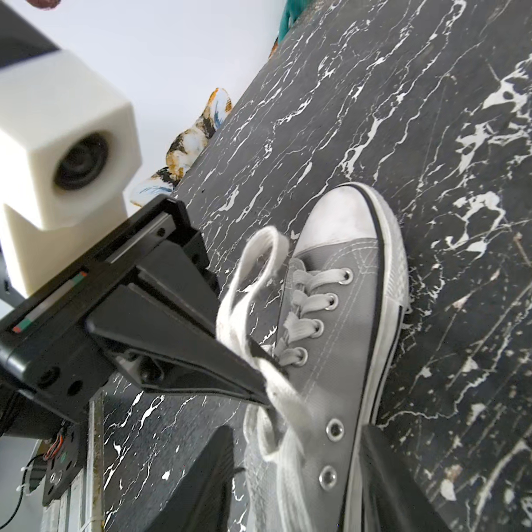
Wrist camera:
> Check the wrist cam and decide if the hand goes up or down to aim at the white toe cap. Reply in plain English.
Per the wrist feed, pointing the jaws at the white toe cap needs a move up.
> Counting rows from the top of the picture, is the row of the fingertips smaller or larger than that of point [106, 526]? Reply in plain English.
The row number is smaller for the fingertips.
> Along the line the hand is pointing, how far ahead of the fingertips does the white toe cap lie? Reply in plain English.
The along-axis distance from the fingertips to the white toe cap works out to 12.3 cm.
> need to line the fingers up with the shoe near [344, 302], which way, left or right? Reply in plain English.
Relative to my fingers, the shoe near [344, 302] is on my right.
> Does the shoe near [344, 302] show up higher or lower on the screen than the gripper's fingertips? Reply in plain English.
The shoe near [344, 302] is higher in the photo.
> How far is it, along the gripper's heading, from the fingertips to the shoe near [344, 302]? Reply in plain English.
Projected onto the approach axis, the distance from the fingertips to the shoe near [344, 302] comes to 7.6 cm.
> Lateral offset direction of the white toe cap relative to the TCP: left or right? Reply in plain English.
To reach the white toe cap, the hand has to go right.
